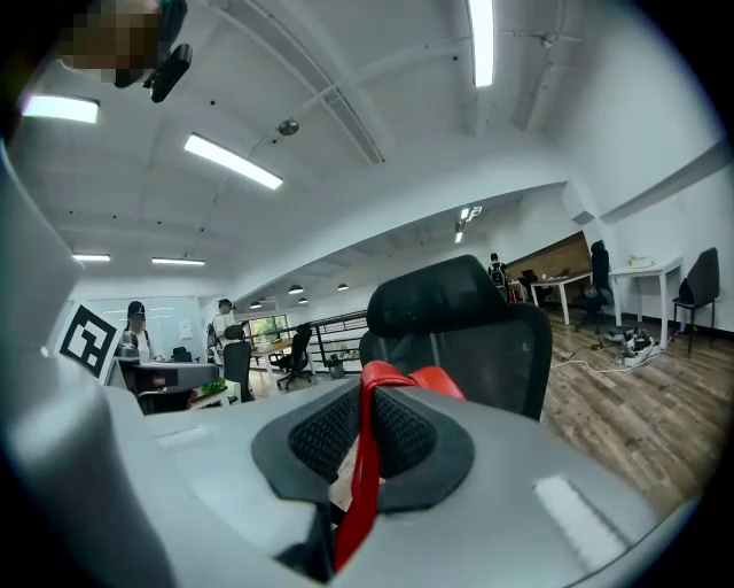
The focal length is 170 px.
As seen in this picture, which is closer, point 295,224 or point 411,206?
point 411,206

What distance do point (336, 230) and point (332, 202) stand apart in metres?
0.594

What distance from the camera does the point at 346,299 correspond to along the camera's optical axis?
5.415 m

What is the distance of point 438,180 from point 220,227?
4.803 meters

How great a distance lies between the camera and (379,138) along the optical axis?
215.2cm

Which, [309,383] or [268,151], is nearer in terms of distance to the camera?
[268,151]

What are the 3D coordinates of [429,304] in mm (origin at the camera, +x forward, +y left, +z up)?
(416, -156, -27)

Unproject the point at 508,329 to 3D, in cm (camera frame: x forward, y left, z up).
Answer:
(31.4, -31.0, -7.6)

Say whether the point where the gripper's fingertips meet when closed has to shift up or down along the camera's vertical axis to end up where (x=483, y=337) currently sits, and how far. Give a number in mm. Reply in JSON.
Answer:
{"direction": "down", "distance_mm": 46}

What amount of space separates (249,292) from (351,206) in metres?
3.610

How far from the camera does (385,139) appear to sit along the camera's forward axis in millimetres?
2192

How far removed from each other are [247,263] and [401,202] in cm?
436.1

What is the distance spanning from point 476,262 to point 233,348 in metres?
1.914

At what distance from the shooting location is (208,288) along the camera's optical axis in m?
4.028

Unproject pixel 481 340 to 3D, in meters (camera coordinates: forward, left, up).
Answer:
(0.354, -0.266, -0.108)

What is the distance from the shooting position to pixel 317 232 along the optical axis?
125.99 inches

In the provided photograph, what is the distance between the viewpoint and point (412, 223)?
251.0 centimetres

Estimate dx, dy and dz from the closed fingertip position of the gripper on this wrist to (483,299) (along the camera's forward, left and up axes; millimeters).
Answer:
(213, -248, 43)

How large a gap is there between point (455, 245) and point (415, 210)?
10.825 feet

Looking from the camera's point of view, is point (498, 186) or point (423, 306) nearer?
point (423, 306)

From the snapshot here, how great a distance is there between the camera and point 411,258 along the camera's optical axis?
482.8 centimetres

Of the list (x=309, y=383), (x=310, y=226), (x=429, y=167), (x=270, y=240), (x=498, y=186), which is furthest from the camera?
(x=270, y=240)

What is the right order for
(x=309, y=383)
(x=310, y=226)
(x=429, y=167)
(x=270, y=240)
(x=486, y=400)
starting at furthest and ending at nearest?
(x=270, y=240) → (x=310, y=226) → (x=309, y=383) → (x=429, y=167) → (x=486, y=400)

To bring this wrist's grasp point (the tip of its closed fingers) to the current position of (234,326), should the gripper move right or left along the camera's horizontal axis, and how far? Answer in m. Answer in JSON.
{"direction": "left", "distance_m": 1.262}

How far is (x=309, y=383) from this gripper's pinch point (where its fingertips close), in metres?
3.223

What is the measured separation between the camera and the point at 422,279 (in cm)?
43.7

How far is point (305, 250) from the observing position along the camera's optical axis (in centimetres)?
333.1
